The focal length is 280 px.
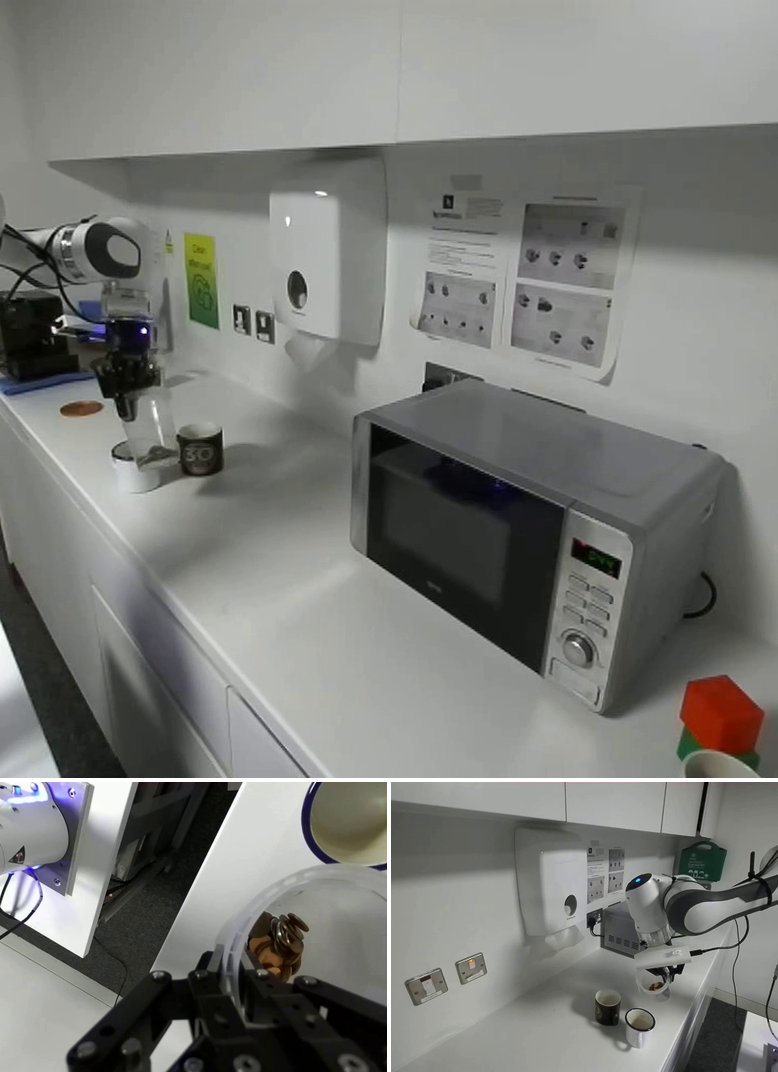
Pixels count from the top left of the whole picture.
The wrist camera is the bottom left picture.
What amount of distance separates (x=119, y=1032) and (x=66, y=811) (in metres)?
0.538

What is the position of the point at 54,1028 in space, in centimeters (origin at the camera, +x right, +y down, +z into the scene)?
(-87.7, 64.4, 167.9)

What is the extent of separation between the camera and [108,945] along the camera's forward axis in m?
1.809

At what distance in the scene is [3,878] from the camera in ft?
2.039

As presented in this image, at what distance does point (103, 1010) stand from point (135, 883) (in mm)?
1344

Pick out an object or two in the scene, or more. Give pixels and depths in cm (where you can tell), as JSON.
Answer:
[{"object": "colourless cup", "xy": [344, 941]}, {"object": "white mug", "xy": [364, 820], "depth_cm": 27.2}]

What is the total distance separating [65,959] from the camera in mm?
2034

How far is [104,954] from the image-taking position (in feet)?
6.130

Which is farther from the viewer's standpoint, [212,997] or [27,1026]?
[27,1026]

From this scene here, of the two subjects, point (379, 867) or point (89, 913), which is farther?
point (89, 913)

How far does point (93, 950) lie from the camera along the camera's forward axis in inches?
73.97

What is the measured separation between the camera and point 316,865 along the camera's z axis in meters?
0.309

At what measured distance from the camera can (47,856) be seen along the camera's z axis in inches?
20.39

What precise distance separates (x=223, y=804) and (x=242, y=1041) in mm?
1217

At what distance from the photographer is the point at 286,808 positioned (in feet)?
0.944

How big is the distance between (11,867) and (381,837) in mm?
515

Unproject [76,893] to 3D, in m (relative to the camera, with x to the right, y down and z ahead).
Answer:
(-0.269, -0.078, 0.619)

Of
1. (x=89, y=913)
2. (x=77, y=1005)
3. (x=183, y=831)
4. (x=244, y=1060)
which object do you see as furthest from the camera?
(x=77, y=1005)
